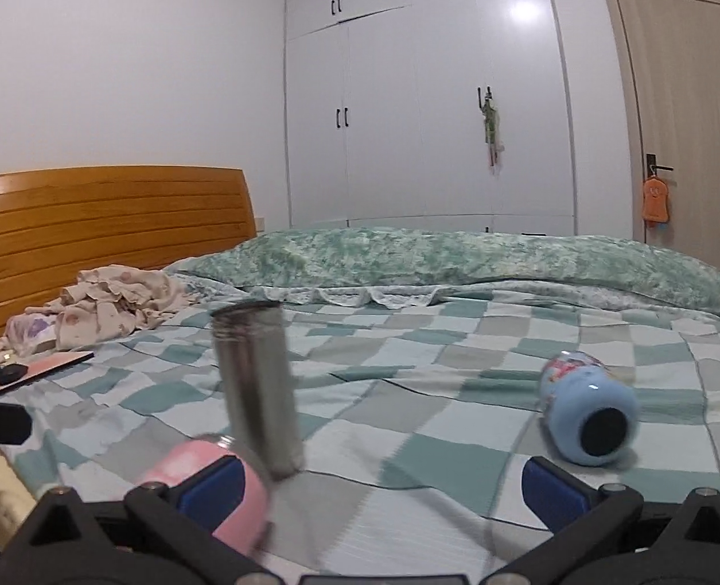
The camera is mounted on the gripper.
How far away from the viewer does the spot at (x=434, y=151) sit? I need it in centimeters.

about 225.3 centimeters

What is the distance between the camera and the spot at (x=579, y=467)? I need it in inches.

about 12.0 inches

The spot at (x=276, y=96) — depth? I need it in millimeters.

about 2590 millimeters

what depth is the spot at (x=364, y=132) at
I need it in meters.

about 2.430 meters

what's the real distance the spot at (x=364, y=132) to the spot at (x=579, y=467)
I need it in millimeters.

about 2403 millimeters

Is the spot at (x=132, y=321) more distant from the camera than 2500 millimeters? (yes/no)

no

